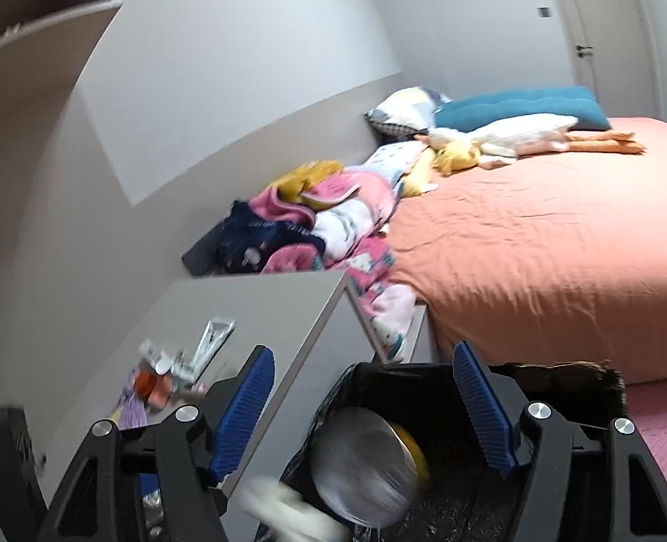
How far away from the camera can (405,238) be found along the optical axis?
103.1 centimetres

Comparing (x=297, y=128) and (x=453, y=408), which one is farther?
(x=297, y=128)

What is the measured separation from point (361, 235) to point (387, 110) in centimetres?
117.0

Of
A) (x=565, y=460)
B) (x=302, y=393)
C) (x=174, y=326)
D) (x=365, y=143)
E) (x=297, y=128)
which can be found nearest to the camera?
(x=565, y=460)

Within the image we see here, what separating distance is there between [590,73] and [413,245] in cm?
259.2

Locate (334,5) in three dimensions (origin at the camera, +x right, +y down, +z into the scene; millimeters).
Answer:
(-46, -1647, 1469)

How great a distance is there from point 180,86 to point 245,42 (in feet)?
1.263

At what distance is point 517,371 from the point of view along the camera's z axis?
0.323 metres

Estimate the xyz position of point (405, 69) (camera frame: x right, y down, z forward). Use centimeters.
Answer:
(60.0, -181.2, 238.6)

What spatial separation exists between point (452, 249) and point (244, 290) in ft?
2.045

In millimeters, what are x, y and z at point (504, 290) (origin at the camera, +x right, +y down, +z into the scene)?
(429, 52, 722)

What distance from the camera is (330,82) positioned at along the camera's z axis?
141.0 cm

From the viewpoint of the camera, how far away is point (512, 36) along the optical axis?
5.914ft

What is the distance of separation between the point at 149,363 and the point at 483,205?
1.093m

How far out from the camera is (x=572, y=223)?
2.479 feet

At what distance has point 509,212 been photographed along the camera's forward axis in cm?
92.8

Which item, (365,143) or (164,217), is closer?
(164,217)

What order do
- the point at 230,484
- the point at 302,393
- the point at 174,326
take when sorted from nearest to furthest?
the point at 230,484
the point at 302,393
the point at 174,326

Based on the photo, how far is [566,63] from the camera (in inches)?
67.46

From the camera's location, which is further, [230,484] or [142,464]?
[230,484]

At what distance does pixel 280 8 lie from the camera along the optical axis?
107.1cm

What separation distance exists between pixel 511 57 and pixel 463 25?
499mm

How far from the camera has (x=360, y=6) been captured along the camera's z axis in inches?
71.35
